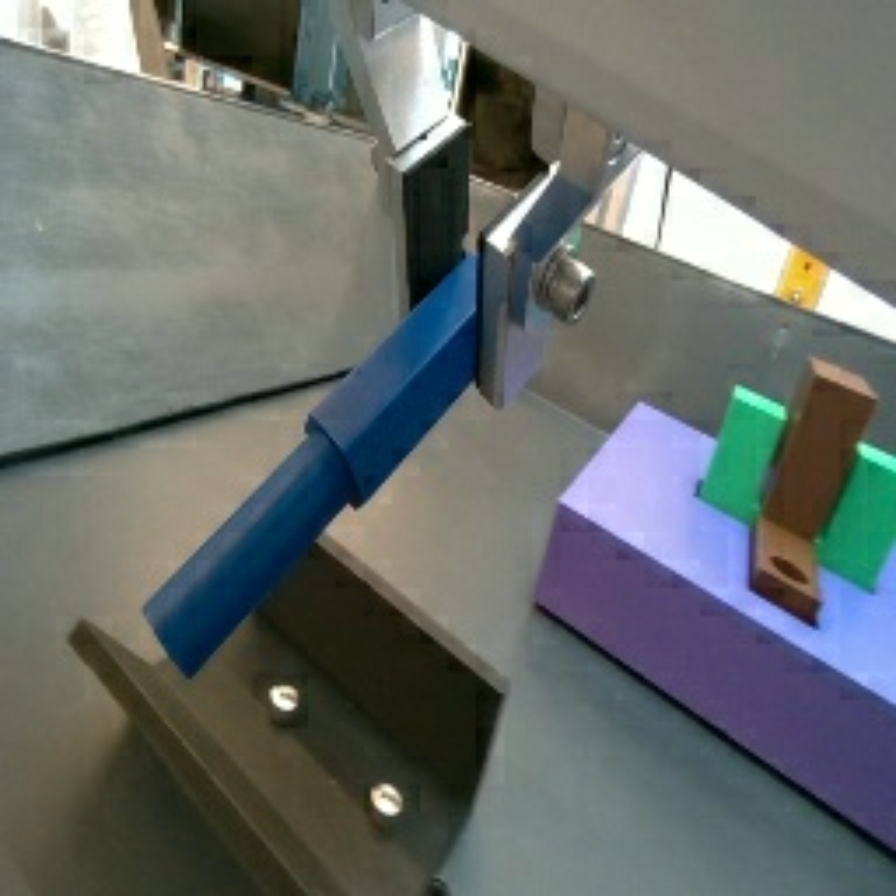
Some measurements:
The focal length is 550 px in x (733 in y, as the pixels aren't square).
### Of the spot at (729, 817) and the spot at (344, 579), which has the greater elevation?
The spot at (344, 579).

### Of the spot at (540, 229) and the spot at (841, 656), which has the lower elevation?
The spot at (841, 656).

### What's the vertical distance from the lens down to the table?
About 17.3 cm.

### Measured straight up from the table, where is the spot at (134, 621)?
About 0.0 cm.

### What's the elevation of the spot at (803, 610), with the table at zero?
About 5.7 cm.

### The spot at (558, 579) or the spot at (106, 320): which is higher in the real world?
The spot at (106, 320).

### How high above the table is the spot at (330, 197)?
About 10.1 cm.

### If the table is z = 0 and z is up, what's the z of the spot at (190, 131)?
About 12.6 cm.

